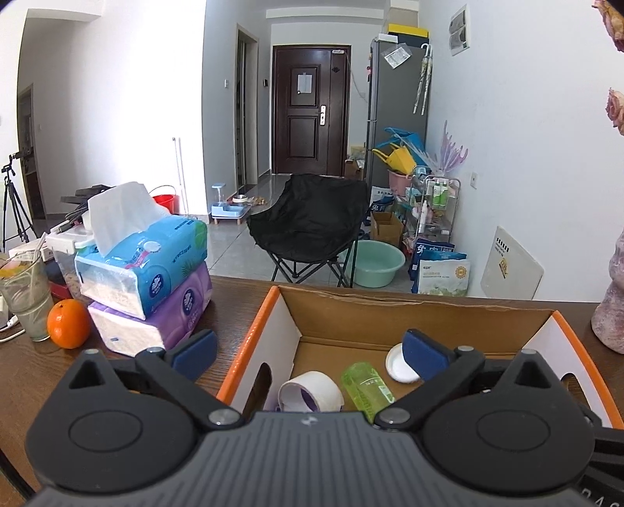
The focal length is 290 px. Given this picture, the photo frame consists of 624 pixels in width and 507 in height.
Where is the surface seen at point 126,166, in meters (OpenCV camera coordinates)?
(-1.828, -0.932, 2.364)

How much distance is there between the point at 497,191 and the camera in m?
1.181

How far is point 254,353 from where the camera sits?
0.215 m

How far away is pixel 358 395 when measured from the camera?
8.59 inches

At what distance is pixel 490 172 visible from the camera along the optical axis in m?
1.236

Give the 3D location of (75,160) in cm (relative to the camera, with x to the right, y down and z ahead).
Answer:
(-269.3, -114.8, 237.8)

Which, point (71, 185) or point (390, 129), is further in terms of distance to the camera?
point (71, 185)

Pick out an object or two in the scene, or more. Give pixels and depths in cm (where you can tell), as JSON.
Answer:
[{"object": "black chair", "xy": [307, 226], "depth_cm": 150.9}, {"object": "orange-rimmed cardboard box", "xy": [413, 307], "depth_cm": 27.3}, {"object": "white lid", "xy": [397, 364]}, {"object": "green bottle", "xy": [366, 388], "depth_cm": 22.2}, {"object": "glass", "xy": [25, 296]}, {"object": "white tape roll", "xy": [312, 392], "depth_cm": 19.3}]

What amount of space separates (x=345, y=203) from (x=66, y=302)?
4.358 ft

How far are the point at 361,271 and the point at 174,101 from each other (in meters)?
2.104

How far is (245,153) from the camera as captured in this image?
349.1cm

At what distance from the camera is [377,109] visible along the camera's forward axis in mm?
2399

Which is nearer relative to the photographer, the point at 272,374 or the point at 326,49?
the point at 272,374

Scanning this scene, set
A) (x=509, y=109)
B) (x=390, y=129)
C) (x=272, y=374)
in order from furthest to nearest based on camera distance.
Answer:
1. (x=390, y=129)
2. (x=509, y=109)
3. (x=272, y=374)

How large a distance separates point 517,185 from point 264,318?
1250 millimetres

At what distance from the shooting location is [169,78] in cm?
195.5

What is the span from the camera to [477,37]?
1.124 meters

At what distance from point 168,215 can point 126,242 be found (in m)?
0.082
